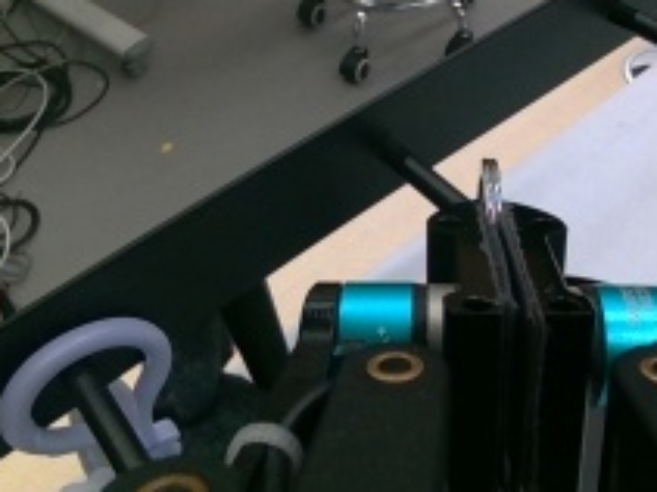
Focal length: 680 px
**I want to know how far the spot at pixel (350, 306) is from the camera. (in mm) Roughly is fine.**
Approximately 90 mm

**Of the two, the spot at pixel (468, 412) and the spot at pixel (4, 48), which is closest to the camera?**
The spot at pixel (468, 412)

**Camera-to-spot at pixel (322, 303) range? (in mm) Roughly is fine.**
Approximately 91 mm

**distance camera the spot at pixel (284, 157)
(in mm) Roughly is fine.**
Approximately 115 mm

